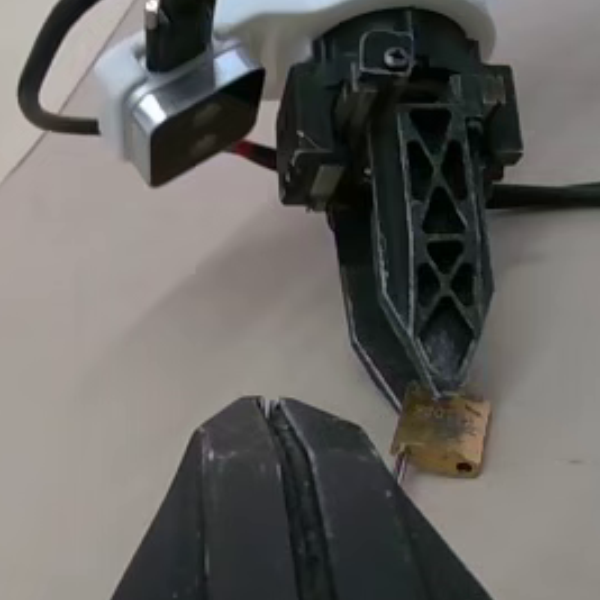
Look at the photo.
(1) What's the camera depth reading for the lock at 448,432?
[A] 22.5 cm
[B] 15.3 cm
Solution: [A]
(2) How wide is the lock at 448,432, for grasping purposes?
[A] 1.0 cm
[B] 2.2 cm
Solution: [B]
